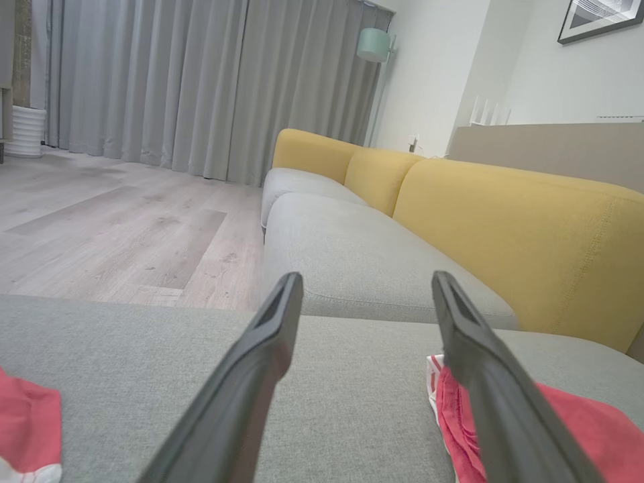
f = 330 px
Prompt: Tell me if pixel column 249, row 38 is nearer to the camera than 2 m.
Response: no

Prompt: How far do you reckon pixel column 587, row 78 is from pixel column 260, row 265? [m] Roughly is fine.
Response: ~1.7 m

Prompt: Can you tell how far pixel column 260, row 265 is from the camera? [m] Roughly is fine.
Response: ~1.5 m

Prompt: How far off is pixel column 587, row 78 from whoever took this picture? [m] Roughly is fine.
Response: ~1.3 m

